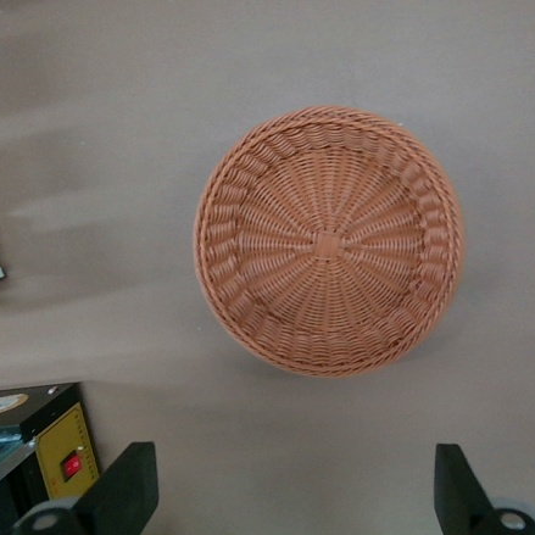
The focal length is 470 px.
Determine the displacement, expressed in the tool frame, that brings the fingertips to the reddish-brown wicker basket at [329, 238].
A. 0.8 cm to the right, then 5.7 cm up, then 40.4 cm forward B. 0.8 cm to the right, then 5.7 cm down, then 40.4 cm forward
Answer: A.
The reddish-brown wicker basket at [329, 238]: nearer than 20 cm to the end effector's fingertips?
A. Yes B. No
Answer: B.
